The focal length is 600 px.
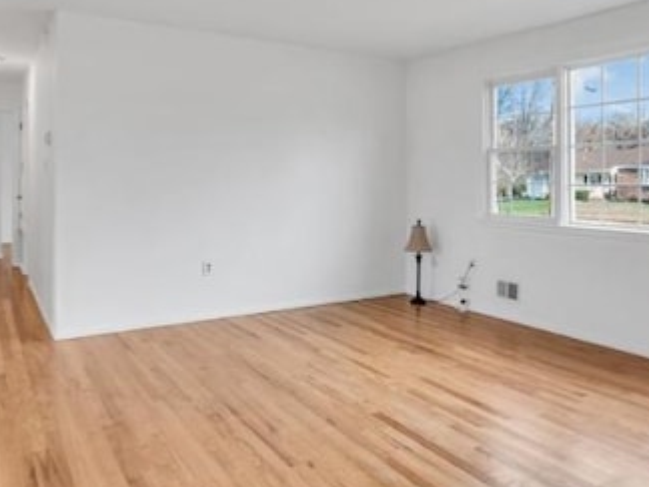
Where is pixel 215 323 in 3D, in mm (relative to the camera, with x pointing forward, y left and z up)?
(5477, 917, -666)

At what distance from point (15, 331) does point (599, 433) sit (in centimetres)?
461

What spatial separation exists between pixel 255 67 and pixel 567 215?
10.4 ft

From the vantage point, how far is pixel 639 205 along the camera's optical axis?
4.29 metres

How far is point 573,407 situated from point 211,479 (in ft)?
6.45

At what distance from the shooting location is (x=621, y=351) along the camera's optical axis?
4355 mm

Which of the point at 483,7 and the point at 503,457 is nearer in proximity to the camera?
the point at 503,457

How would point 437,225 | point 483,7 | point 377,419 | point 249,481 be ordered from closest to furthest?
1. point 249,481
2. point 377,419
3. point 483,7
4. point 437,225

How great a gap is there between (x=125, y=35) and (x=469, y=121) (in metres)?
3.20

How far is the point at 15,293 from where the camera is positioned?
23.5 feet

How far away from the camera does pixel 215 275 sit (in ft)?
18.5

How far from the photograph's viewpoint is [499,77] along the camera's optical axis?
5.34 metres

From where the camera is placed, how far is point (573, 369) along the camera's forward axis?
401 cm

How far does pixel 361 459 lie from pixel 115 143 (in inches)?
136

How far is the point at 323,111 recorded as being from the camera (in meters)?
6.06

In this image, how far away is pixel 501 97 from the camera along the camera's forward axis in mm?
5487

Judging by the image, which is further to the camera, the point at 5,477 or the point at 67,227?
the point at 67,227

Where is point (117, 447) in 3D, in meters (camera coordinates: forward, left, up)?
(3.12, 0.96, -0.95)

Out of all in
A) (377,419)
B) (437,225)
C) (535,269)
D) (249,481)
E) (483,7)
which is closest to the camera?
(249,481)

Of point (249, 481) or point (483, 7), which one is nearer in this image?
point (249, 481)

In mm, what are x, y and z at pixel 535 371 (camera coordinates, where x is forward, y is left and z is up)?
(3996, -1421, -843)

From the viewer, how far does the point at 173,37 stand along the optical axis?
5254 millimetres

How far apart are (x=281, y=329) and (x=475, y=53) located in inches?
124
